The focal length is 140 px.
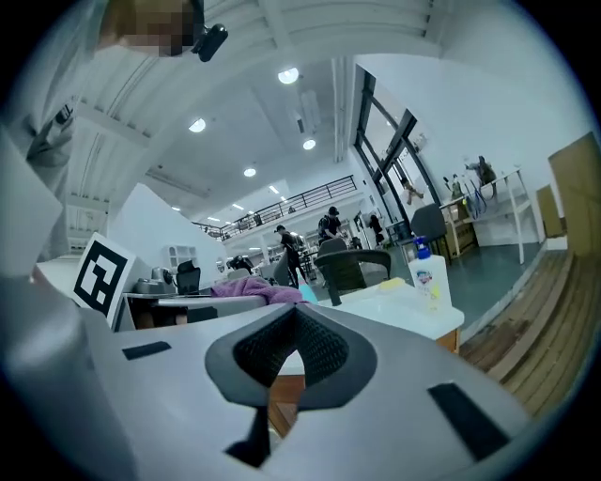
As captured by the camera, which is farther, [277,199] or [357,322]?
[277,199]

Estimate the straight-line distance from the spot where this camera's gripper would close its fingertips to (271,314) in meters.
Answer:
0.024

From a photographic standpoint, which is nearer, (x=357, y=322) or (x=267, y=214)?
(x=357, y=322)

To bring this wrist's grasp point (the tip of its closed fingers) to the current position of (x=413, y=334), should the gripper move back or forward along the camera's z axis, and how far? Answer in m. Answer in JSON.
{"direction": "back", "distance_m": 0.054}

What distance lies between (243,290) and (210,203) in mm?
6994

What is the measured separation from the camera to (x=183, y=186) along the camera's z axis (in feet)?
14.698

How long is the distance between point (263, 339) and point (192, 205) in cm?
714.5

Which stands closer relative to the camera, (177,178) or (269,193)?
(177,178)

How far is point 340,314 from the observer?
3.34 inches

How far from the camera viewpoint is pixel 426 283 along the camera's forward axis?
254 mm

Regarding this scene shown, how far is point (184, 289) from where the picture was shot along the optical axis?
1767 mm

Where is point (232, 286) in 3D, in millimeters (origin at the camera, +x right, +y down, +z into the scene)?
(-76, 58, 152)

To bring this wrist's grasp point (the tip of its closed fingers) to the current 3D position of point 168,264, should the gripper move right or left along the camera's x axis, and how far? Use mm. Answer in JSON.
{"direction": "left", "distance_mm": 3006}

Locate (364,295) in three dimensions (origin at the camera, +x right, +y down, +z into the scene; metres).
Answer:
(0.288, 0.254, 0.550)

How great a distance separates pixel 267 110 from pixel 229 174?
281.5 cm

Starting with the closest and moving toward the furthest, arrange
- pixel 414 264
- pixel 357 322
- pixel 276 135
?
pixel 357 322 → pixel 414 264 → pixel 276 135

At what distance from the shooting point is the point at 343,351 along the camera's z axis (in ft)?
0.188

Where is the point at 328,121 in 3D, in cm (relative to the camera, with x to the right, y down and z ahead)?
(107.9, -402.6, 415.5)

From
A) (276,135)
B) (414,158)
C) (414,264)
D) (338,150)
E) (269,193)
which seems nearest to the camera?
(414,264)

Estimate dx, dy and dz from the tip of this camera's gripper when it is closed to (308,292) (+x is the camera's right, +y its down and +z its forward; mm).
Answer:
(54, 190, 480)

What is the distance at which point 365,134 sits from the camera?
393.9 cm

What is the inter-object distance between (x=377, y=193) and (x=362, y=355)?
5.721 metres

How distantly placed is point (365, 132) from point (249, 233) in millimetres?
6019

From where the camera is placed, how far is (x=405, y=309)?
0.326 meters

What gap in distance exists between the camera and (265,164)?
5305 millimetres

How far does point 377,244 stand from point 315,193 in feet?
10.928

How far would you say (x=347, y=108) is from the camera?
3.356 meters
